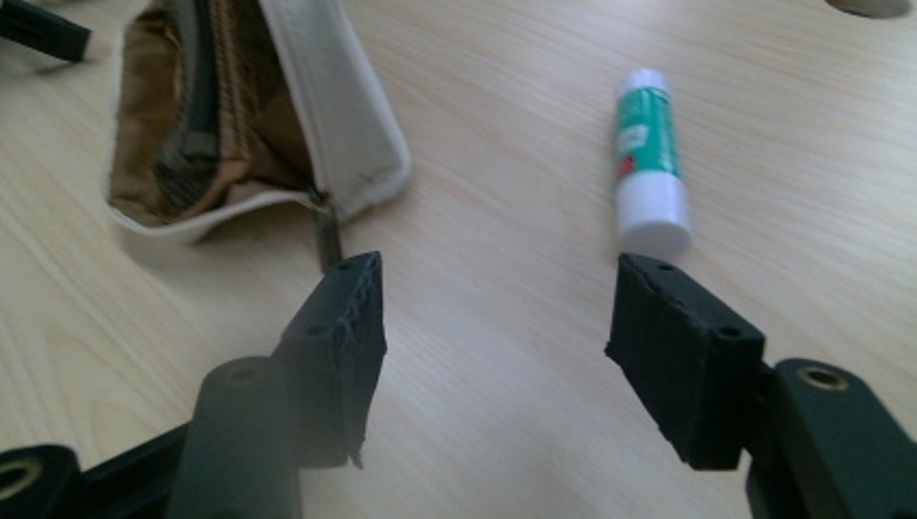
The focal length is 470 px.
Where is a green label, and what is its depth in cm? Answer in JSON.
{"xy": [647, 154], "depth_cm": 18.9}
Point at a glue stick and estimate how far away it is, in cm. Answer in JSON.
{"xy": [652, 197], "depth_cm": 17.6}
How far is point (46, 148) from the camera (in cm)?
24.5
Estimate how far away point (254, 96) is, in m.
0.19
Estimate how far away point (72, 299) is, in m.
0.19
